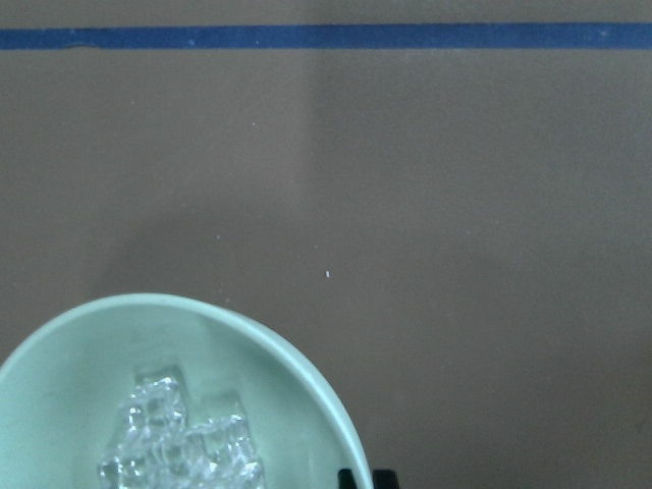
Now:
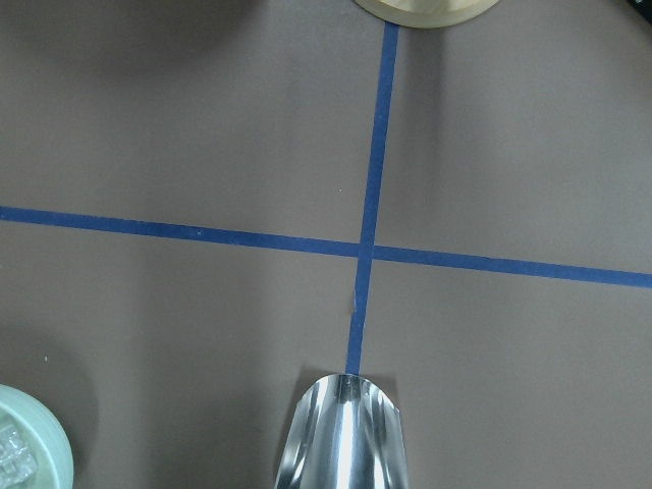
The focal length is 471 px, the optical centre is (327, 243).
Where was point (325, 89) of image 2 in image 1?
out of view
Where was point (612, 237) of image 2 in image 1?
out of view
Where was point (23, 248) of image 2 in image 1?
[293, 88]
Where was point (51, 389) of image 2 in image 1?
[339, 325]
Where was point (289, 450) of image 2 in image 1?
out of view
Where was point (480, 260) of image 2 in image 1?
out of view
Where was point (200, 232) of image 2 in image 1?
[606, 30]
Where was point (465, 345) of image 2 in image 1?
out of view
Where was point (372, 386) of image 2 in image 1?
out of view
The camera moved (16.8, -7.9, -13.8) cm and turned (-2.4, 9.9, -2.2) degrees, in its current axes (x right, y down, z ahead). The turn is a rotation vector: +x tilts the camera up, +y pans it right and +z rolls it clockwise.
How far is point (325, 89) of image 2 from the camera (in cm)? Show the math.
In image 1: out of view, so can't triangulate
Depth by eye ≈ 32.5 cm
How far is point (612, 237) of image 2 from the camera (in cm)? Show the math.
In image 1: out of view, so can't triangulate
Depth by eye ≈ 33.3 cm
